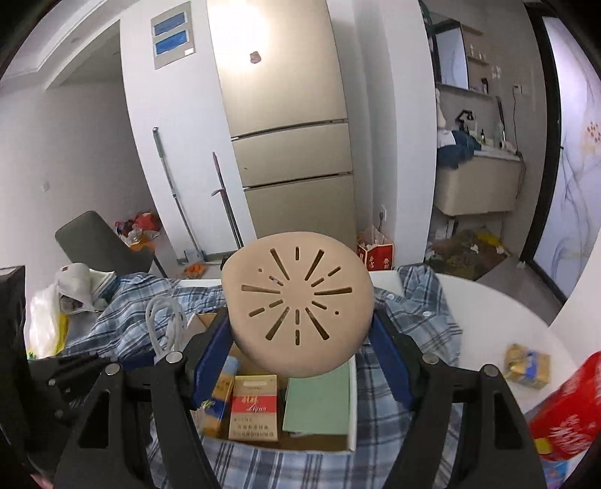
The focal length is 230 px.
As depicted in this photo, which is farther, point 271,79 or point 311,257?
point 271,79

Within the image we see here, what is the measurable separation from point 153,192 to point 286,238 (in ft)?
6.185

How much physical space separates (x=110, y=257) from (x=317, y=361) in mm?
1167

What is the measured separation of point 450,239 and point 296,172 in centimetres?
145.5

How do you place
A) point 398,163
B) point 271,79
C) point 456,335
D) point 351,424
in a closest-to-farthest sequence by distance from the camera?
point 351,424 → point 456,335 → point 271,79 → point 398,163

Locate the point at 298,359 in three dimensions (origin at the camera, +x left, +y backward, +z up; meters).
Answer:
(0.001, -0.094, -0.048)

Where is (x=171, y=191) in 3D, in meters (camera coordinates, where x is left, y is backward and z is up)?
(0.991, -1.542, 0.457)

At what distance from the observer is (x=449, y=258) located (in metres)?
1.453

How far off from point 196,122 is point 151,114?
1.326 feet

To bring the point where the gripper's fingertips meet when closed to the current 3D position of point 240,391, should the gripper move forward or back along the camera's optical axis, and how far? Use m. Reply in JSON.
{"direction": "forward", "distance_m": 0.107}

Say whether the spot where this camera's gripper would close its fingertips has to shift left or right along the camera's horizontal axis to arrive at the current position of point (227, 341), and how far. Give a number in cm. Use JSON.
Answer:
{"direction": "left", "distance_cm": 3.5}

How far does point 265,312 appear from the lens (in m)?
0.106

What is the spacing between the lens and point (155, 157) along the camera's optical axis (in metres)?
1.382

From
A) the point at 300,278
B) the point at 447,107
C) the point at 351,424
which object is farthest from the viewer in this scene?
the point at 447,107

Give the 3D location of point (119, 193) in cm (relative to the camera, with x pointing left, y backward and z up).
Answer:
(243.3, -234.1, 76.9)

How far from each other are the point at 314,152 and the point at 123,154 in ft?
9.727

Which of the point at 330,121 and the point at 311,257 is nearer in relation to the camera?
the point at 311,257

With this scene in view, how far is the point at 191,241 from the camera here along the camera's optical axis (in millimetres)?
1787

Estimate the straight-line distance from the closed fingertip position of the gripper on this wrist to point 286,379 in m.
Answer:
0.187

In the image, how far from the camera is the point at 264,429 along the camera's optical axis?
0.631 feet

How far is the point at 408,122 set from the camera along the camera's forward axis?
0.920m

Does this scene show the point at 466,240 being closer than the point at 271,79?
No

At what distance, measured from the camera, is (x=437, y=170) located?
1119mm

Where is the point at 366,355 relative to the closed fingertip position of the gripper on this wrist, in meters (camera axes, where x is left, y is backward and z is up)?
(-0.090, -0.154, -0.105)

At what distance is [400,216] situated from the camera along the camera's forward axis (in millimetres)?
1222

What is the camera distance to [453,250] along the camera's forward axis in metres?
1.521

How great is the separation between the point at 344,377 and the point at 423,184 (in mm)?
1177
